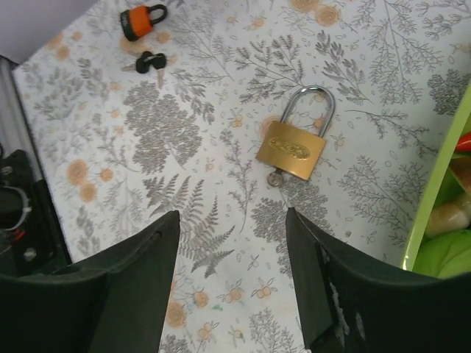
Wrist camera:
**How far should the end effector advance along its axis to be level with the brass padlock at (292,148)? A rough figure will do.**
15 cm

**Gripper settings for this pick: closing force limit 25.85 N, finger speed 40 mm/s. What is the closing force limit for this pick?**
25.85 N

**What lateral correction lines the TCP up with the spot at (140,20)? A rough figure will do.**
Left: 14 cm

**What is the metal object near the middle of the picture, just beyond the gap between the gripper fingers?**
A brass padlock

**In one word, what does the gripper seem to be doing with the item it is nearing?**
Grasping

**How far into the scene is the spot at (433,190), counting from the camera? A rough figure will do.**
22 cm

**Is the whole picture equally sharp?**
No, the middle is fairly clear but the edges look soft and blurry.

